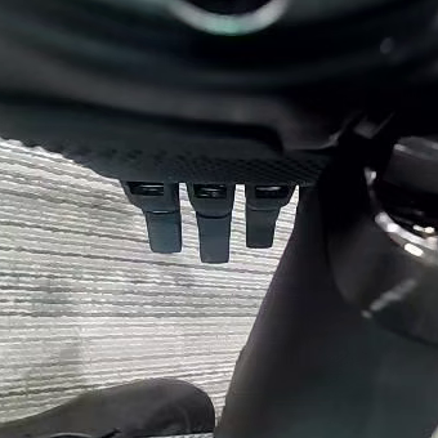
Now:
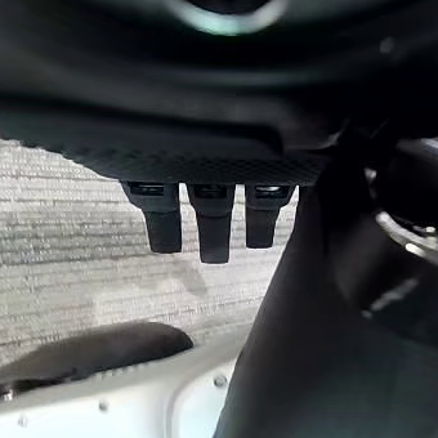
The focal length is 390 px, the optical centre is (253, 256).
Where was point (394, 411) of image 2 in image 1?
on the gripper
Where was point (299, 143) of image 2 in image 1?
on the gripper
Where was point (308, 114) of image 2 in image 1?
on the gripper
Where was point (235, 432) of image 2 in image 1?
on the gripper
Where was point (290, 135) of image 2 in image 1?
on the gripper
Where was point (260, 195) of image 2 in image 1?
on the gripper
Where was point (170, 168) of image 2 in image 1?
on the gripper
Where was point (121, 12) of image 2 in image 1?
on the gripper
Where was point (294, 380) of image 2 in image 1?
on the gripper
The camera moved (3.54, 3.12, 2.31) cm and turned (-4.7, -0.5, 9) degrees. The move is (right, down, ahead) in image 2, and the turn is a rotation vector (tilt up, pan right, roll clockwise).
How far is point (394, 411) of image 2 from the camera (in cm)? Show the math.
Match in image 1: it moves with the camera, so can't triangulate
Estimated depth ≈ 6.2 cm
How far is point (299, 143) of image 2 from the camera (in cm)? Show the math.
Match in image 1: it moves with the camera, so can't triangulate
Estimated depth ≈ 6.2 cm
